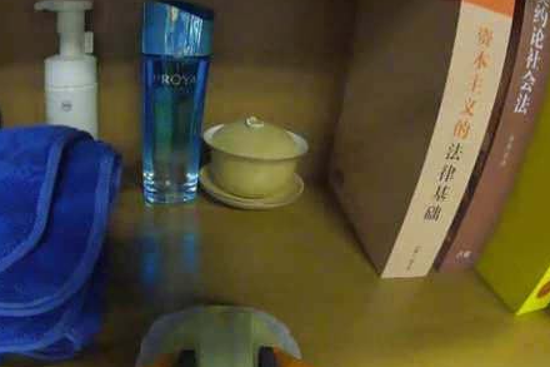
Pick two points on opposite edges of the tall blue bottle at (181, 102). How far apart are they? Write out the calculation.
Actual span ≈ 5.0 cm
Opposite edges: (141, 102), (204, 102)
Span in the image = 204 - 141 = 63 px
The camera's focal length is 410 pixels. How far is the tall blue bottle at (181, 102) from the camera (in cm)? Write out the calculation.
Distance from the camera = focal length × actual span / span in the image = 410 × 5.0 / 63 = 32.5 cm
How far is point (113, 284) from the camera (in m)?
0.251
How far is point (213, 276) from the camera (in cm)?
26.9
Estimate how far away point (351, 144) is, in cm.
35.6
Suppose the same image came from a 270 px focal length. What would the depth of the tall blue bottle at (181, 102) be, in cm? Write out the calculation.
Distance from the camera = focal length × actual span / span in the image = 270 × 5.0 / 63 = 21.4 cm
